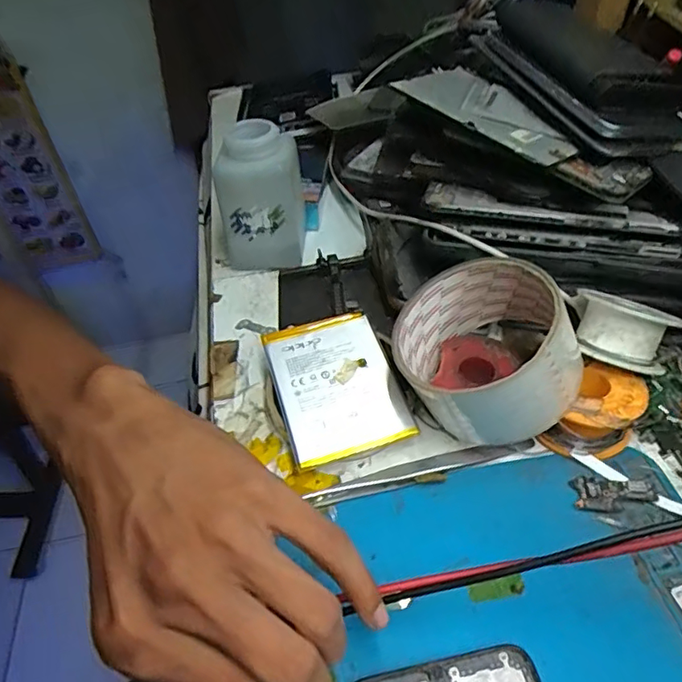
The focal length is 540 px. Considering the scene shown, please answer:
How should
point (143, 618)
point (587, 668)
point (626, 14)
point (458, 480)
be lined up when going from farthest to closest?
1. point (626, 14)
2. point (458, 480)
3. point (587, 668)
4. point (143, 618)

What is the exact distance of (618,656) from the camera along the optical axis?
215 millimetres

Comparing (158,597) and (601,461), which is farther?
(601,461)

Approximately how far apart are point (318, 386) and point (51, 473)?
1261 mm

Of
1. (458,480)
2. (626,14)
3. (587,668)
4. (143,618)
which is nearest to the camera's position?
(143,618)

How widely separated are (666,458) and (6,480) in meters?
1.424

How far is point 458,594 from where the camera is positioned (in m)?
0.233

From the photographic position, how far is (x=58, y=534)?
120.7 cm

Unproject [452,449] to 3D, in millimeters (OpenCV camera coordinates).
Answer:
(58, 56, 283)

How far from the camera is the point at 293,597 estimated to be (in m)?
0.174

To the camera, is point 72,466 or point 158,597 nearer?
point 158,597

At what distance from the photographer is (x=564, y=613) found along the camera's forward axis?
0.227 m

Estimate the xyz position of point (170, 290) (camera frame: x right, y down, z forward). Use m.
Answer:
(-0.521, -0.154, 1.665)

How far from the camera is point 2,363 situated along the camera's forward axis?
272 millimetres

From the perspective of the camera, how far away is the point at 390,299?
33.9 centimetres

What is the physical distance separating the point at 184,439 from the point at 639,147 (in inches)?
11.38

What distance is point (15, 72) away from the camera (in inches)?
48.24

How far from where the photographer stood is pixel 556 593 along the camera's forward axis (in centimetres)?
23.3

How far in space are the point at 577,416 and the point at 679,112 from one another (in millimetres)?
200

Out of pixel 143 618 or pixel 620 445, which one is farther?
pixel 620 445

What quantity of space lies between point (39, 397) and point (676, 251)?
1.110ft

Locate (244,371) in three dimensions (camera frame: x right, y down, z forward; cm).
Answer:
(-5.9, 1.9, 33.0)

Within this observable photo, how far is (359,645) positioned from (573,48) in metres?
0.353
